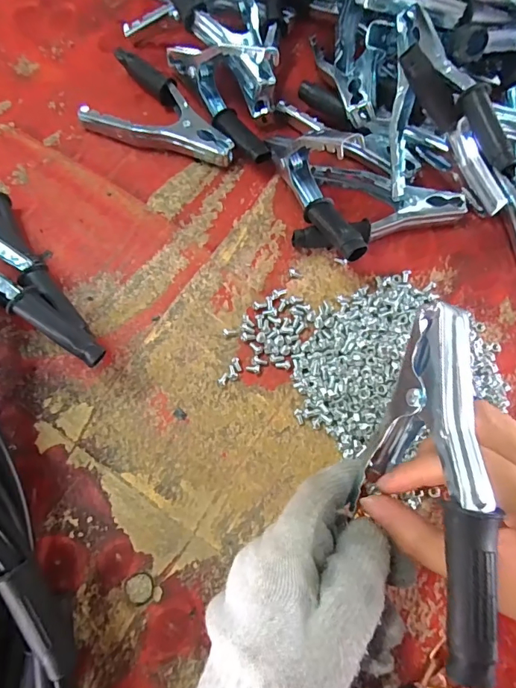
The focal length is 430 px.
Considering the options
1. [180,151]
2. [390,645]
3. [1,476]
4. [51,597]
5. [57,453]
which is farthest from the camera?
[180,151]

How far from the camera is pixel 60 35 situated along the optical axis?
16.95 inches

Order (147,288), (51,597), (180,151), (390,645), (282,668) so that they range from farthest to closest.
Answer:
(180,151) → (147,288) → (51,597) → (390,645) → (282,668)

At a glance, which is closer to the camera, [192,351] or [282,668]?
[282,668]

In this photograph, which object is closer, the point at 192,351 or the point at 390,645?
the point at 390,645

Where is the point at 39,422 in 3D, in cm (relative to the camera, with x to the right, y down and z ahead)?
(-15.7, 5.7, 31.2)

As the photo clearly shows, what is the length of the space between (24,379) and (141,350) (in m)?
0.087

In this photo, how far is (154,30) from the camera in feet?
1.387

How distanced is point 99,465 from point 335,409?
0.567 feet

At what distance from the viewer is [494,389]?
32.1 centimetres

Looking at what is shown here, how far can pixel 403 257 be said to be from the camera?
0.366m

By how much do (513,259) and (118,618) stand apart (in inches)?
15.97

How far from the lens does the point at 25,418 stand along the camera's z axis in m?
0.312

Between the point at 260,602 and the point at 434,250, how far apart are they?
303 mm

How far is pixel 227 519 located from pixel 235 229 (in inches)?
9.01

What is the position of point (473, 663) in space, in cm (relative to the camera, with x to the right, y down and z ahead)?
(7.8, 11.5, 15.6)

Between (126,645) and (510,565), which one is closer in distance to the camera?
(510,565)

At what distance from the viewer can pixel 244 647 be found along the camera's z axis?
0.182 metres

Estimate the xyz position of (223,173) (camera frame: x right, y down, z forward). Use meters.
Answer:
(-0.031, -0.151, 0.384)

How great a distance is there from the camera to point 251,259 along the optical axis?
1.175ft

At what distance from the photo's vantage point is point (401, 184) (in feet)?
1.120

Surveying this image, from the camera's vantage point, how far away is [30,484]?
11.83 inches

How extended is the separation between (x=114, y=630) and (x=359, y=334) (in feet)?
0.846
